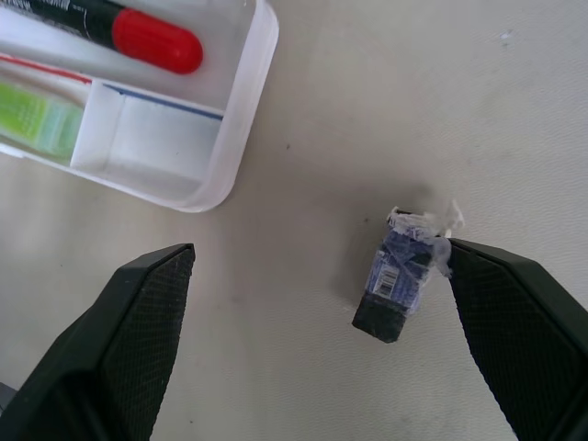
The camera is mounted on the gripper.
Measured from the camera, the closer of the spot at pixel 308,130 and the spot at pixel 119,273 is the spot at pixel 119,273.
How much farther the spot at pixel 89,29 is than the spot at pixel 509,238 from the camera: 2.7 cm.
Comparing the spot at pixel 297,130 and the spot at pixel 496,346, the smaller distance from the camera belongs to the spot at pixel 496,346.
Going straight from the spot at pixel 308,130 to the spot at pixel 119,273 covers 8.2 cm.
Along the camera's viewing axis, the spot at pixel 438,243 is 9.9 cm out.
The distance separating the spot at pixel 509,238 and the spot at pixel 89,29 is roughly 16.9 cm.
